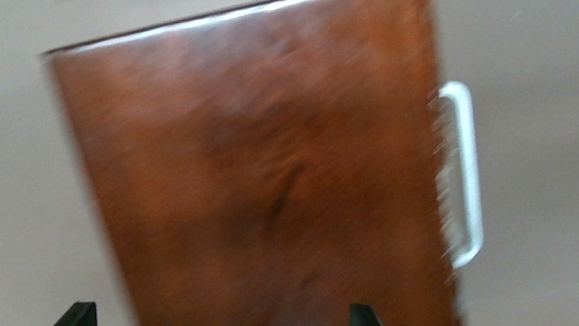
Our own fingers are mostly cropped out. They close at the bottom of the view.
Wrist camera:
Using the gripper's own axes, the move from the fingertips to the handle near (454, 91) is ten inches to the right, four inches up and fourteen inches forward.
